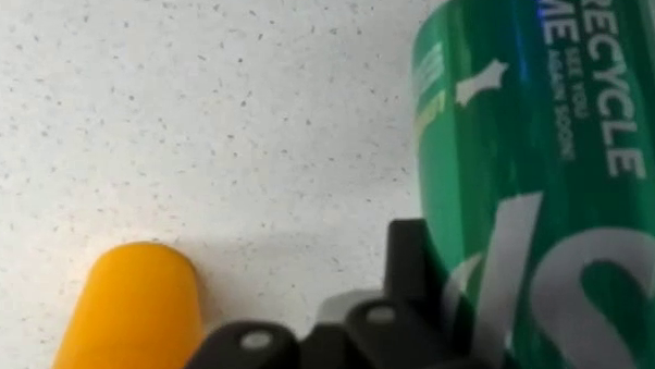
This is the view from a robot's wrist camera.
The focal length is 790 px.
Point (333, 16) vs point (609, 182): is the first one farther from the camera?
(A) No
(B) Yes
(B) Yes
From this vantage point, how far off is the can seen at (561, 107)?
(A) 13.4 cm
(B) 23.6 cm
(A) 13.4 cm
From the camera, how far is point (194, 210)?
(A) 13.9 cm
(B) 29.4 cm
(C) 42.8 cm
(D) 20.2 cm
(C) 42.8 cm
Estimate how far point (304, 42) lies from point (333, 16) in the physical scene.
(A) 3.9 cm
(B) 1.9 cm
(B) 1.9 cm
For point (412, 357) and point (539, 78), whose distance to the camera is larger?
(A) point (412, 357)
(B) point (539, 78)
(B) point (539, 78)
Depth reading at point (304, 42)?
(A) 37.5 cm
(B) 155.4 cm
(C) 18.4 cm
(D) 76.3 cm
(A) 37.5 cm
Depth estimate for point (303, 76), please.
(A) 59.8 cm
(B) 144.3 cm
(C) 38.5 cm
(D) 92.9 cm
(C) 38.5 cm
Between point (539, 78) and the can seen at (561, 107), what's the distance?
0.7 cm
